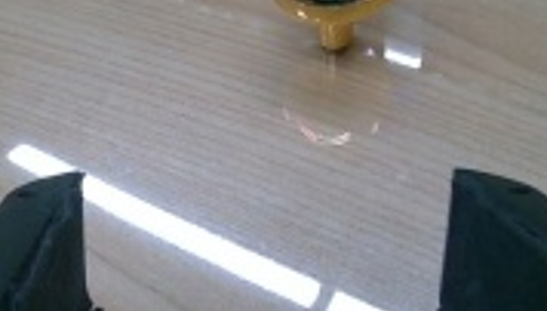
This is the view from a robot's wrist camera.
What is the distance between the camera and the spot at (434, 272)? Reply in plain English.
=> Estimated at 0.151m.
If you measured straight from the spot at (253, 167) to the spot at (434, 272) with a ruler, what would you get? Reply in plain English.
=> roughly 0.051m
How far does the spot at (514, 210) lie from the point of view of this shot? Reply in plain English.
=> I'd say 0.087m.
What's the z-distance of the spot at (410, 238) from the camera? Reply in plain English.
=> About 0.157m from the camera.
